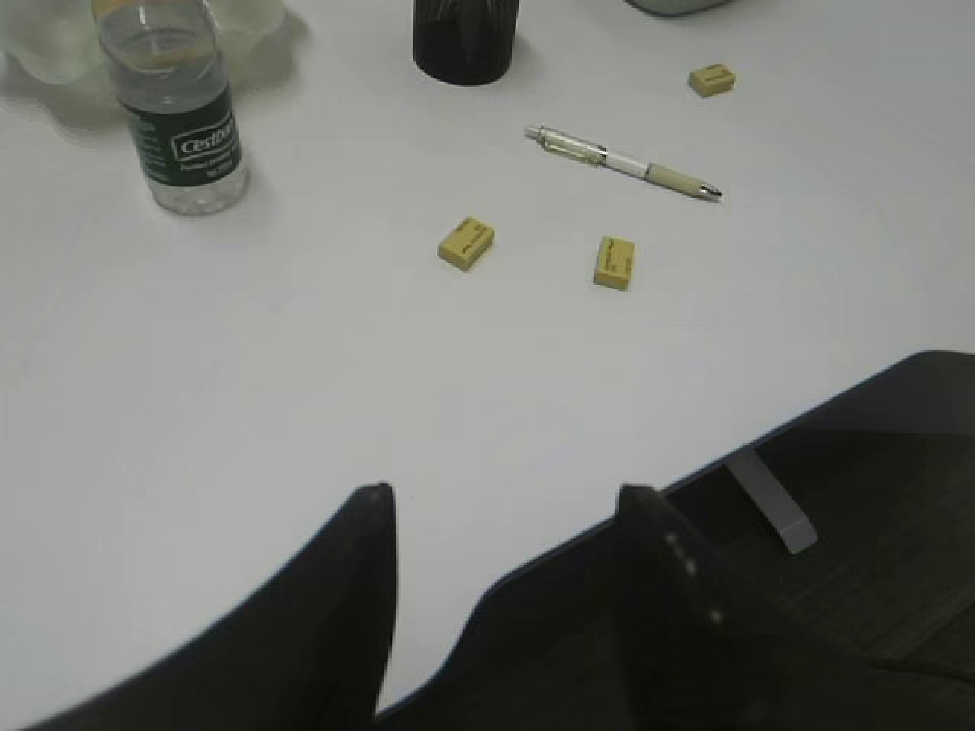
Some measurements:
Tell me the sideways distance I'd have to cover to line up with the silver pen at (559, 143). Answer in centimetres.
4.6 centimetres right, more or less.
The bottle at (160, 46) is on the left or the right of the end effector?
I'd say left.
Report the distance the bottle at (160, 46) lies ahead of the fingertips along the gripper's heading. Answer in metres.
0.304 metres ahead.
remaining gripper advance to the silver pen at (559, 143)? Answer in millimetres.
About 447 millimetres along the axis.
